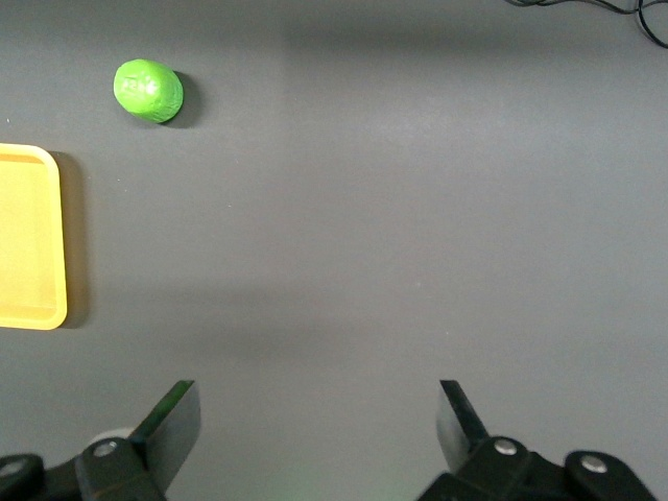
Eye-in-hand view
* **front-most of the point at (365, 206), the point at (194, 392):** the point at (194, 392)
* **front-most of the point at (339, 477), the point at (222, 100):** the point at (222, 100)
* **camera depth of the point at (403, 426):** 62.1 centimeters
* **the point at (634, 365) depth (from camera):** 58.8 centimeters
